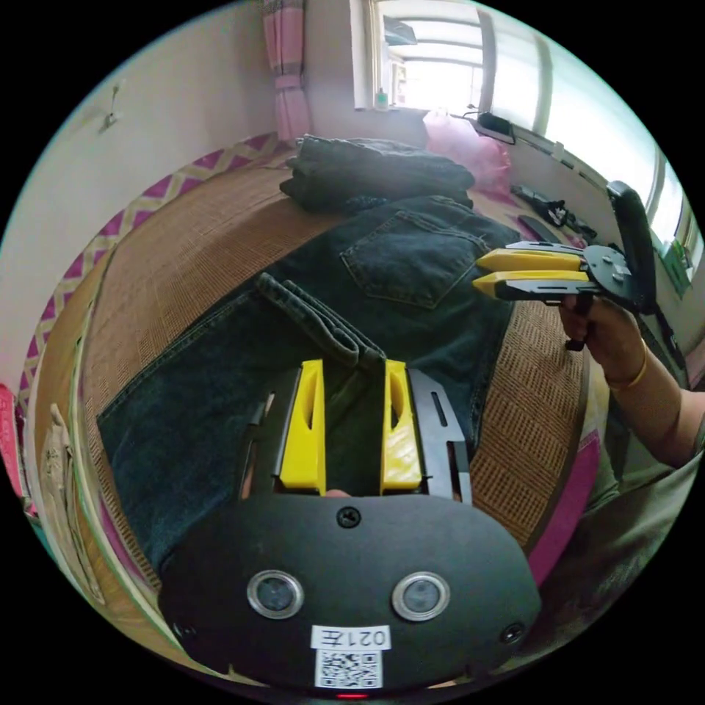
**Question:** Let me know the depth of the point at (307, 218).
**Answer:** 0.337 meters

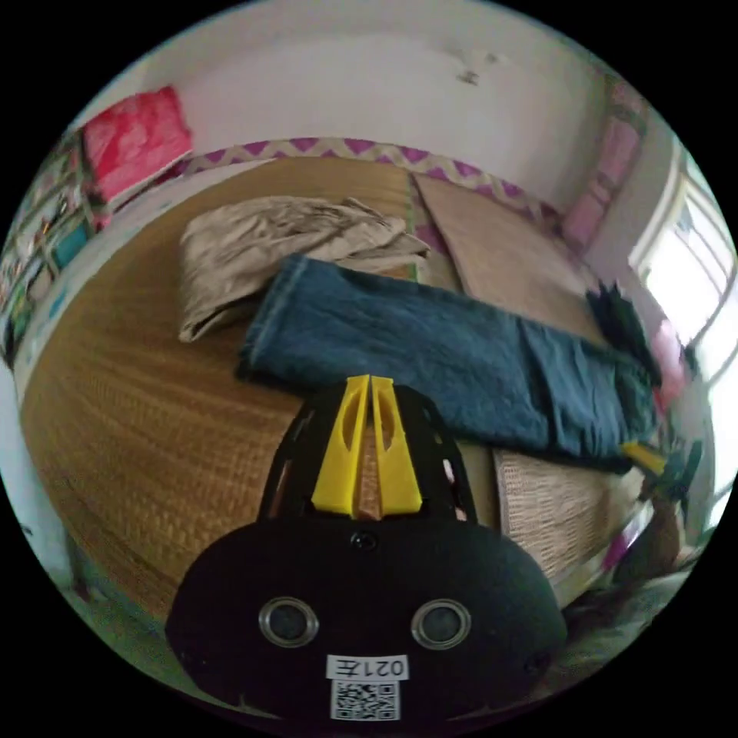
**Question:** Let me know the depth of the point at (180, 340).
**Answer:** 0.217 meters

